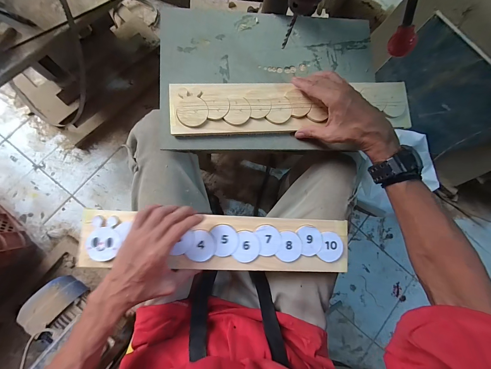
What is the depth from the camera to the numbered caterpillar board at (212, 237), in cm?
35.9
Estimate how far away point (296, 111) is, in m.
0.377
